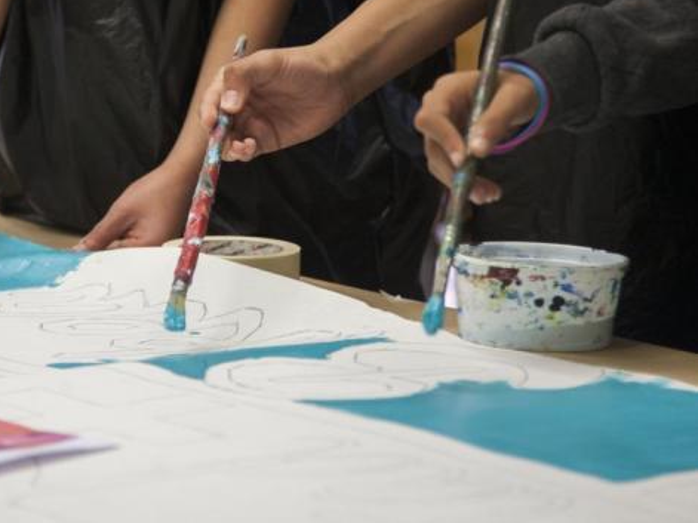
> the depth at the plastic paint container @ 537,295?
[A] 8.9 ft [B] 2.7 ft [C] 4.9 ft
C
> The spot at pixel 363,191 closer than the paintbrush @ 477,111?
[A] No [B] Yes
A
> Which is the more distant of the spot at pixel 655,86 and the spot at pixel 52,8?
[A] the spot at pixel 52,8 [B] the spot at pixel 655,86
A
> hey which is further back, the blue bracelet @ 538,111 or the spot at pixel 98,15
[A] the blue bracelet @ 538,111 [B] the spot at pixel 98,15
B
